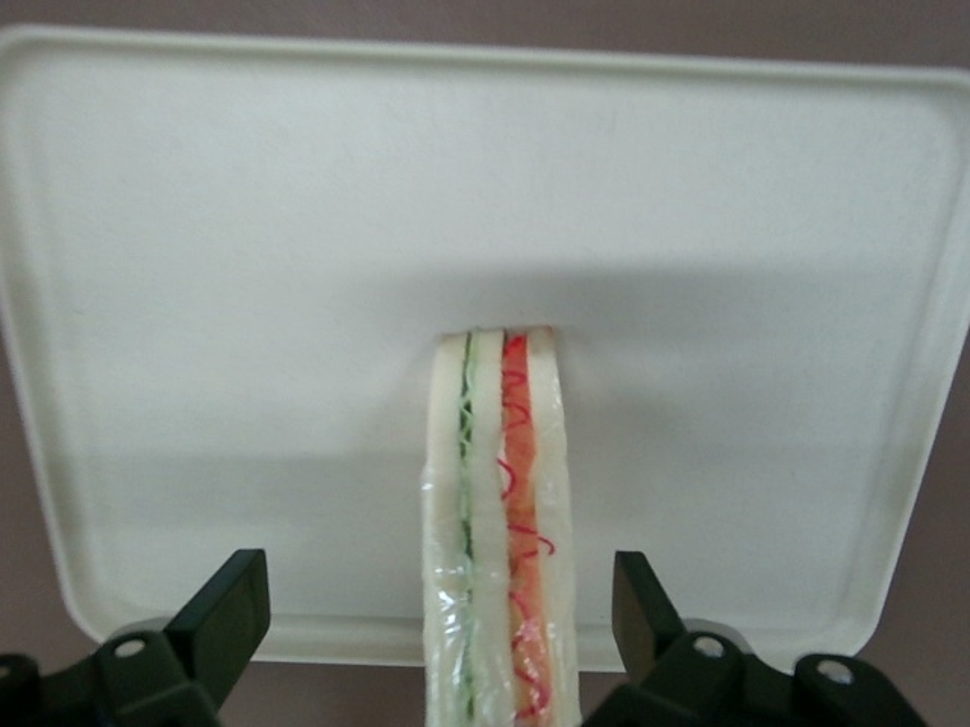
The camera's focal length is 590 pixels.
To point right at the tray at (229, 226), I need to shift 8.8 centimeters to the left and 9.7 centimeters up.
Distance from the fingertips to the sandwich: 3.7 centimeters.
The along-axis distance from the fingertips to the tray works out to 8.1 centimeters.
